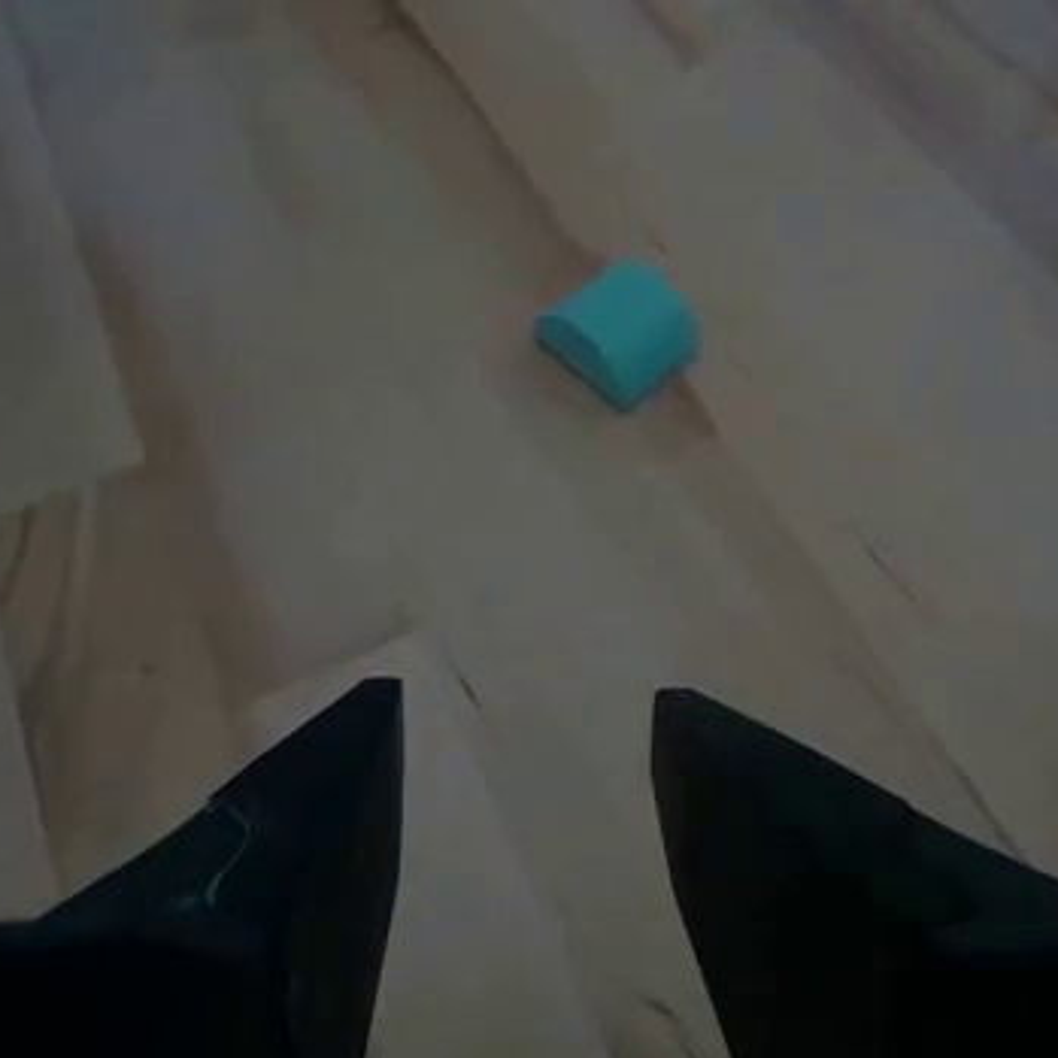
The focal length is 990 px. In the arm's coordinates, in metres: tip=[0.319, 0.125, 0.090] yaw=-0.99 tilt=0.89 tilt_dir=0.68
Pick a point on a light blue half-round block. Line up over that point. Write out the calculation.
Light blue half-round block: at (619, 328)
Going straight down, the gripper lands at: (563, 903)
Gap right in the picture ≈ 0.022 m
Gap up in the picture ≈ 0.140 m
Picture right, in the arm's axes = (cos(yaw), sin(yaw)) = (cos(-0.99), sin(-0.99)) = (0.549, -0.836)
Picture up, in the arm's axes = (-sin(yaw), cos(yaw)) = (0.836, 0.549)
Move = gap right × picture right + gap up × picture up = 0.022 × (0.549, -0.836) + 0.140 × (0.836, 0.549) = (0.129, 0.058) m
Target = tip + move = (0.319, 0.125) + (0.129, 0.058) = (0.448, 0.183) m
Length of the move = √(0.129² + 0.058²) = 0.141 m
Lined up before moving (within 0.02 m)? 0.141 ≥ 0.02, so no
